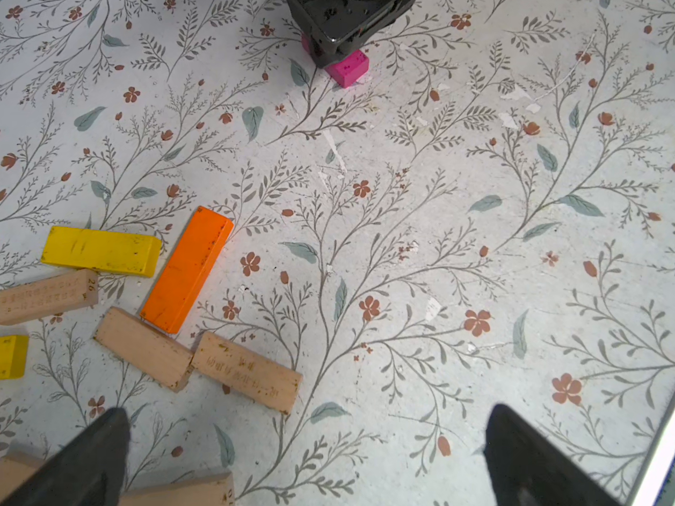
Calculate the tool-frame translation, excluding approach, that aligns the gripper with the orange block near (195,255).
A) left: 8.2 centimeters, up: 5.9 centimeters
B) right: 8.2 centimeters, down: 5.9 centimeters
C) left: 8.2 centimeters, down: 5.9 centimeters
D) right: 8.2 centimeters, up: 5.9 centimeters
C
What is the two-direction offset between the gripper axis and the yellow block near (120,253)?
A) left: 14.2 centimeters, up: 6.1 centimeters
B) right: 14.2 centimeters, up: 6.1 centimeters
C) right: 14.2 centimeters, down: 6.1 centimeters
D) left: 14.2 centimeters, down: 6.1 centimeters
D
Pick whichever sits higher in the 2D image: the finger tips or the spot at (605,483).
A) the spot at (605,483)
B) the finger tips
B
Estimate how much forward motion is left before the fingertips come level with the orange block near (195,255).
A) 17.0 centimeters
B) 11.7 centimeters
A
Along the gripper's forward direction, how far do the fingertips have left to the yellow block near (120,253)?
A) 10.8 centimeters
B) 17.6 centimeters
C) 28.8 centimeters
B
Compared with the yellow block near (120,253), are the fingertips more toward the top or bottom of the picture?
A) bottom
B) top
A
